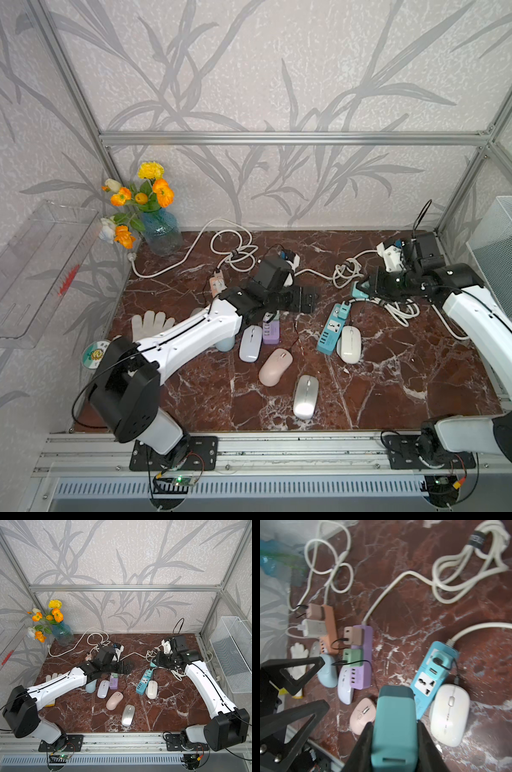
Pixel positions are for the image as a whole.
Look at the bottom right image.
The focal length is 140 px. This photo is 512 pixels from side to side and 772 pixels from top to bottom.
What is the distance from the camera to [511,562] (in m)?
0.229

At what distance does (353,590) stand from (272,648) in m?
0.523

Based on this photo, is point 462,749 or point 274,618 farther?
point 274,618

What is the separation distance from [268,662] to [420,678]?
0.261 metres

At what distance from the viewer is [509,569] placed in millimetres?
229

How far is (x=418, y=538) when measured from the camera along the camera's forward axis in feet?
1.076

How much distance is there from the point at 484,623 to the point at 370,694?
309 mm

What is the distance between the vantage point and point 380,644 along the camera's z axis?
379 mm

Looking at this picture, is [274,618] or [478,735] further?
[274,618]

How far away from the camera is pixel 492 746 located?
234mm

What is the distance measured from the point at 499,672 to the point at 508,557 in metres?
0.183

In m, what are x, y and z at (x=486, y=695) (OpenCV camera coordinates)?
(0.179, 0.083, 0.242)

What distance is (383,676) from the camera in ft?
1.217

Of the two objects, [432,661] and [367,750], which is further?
[432,661]

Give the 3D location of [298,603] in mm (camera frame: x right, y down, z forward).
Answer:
(-374, -172, 634)

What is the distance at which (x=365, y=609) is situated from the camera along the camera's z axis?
41.6 cm

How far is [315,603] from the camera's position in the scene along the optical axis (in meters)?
0.567

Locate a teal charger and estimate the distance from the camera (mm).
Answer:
[394,716], 88 mm
